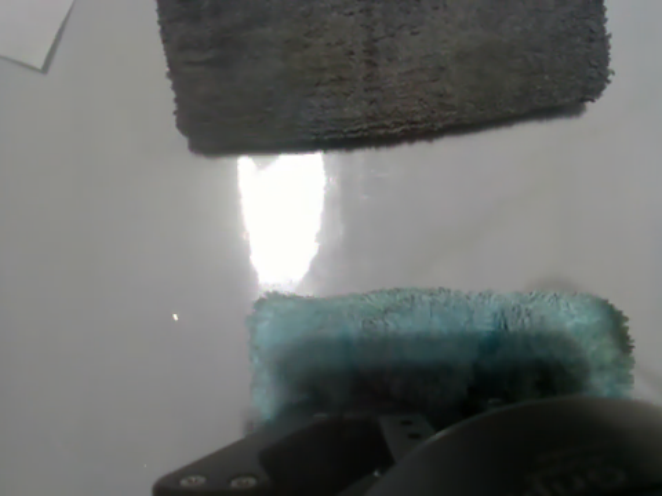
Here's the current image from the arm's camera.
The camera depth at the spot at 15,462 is 29 centimeters.
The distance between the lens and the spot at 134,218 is 29 centimeters.
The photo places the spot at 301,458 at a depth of 12 centimeters.
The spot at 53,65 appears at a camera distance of 29 centimeters.
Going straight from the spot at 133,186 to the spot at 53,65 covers 7 centimeters.
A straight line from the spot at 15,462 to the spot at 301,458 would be 23 centimeters long.
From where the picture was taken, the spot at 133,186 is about 29 centimeters away.
